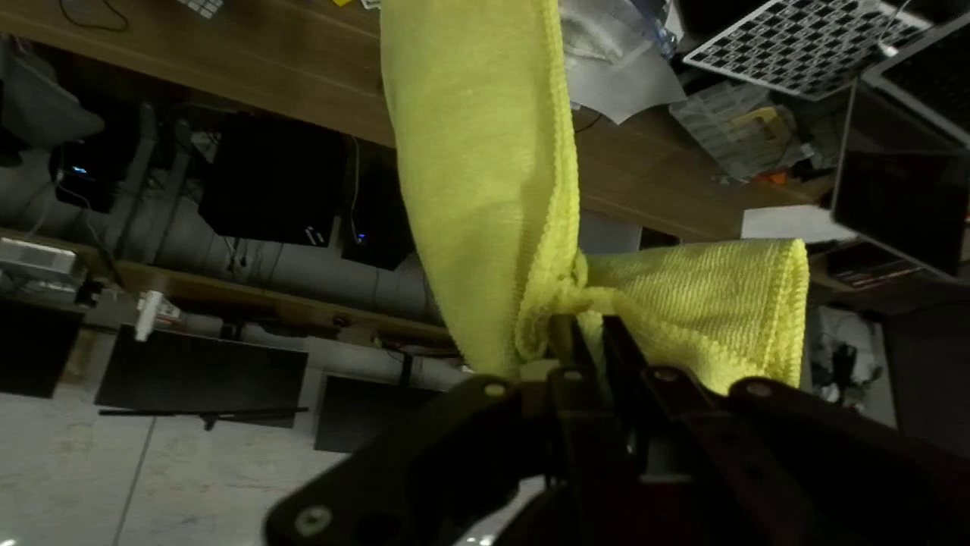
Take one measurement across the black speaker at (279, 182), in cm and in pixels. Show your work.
Actual size ≈ 51.7 cm
Opposite edges: (212, 168), (338, 195)
Size in pixels = √((338 - 212)² + (195 - 168)²) = 129 px
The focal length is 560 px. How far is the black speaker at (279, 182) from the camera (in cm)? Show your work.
Depth = focal length · actual size / size in pixels = 560 · 51.7 / 129 = 224.4 cm
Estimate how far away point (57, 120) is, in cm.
160.6
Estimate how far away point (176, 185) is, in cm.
273.2
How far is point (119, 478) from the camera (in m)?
2.331
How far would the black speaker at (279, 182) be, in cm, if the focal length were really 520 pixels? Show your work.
Depth = focal length · actual size / size in pixels = 520 · 51.7 / 129 = 208.4 cm
